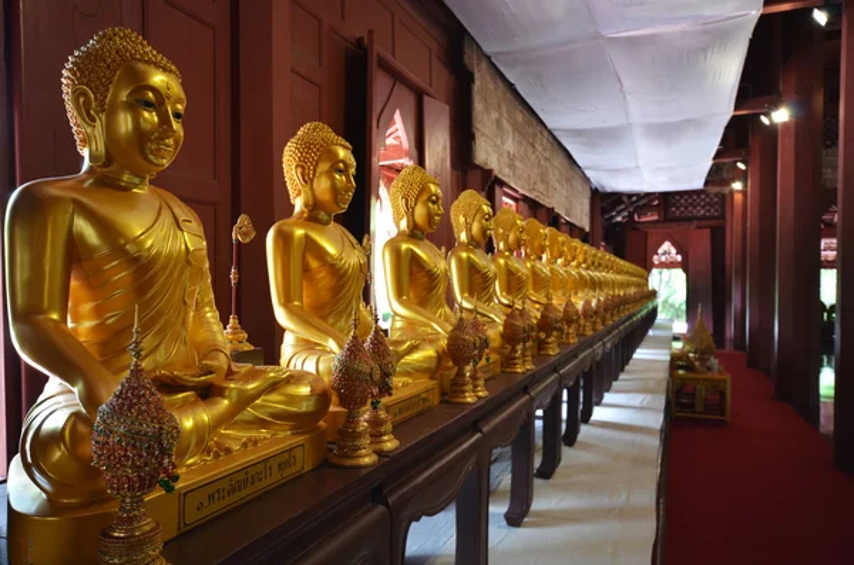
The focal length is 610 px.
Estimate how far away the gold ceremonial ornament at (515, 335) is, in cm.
274.0
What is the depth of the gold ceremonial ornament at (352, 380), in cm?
141.2
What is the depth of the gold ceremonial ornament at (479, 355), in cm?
218.7
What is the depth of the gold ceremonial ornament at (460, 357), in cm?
207.2
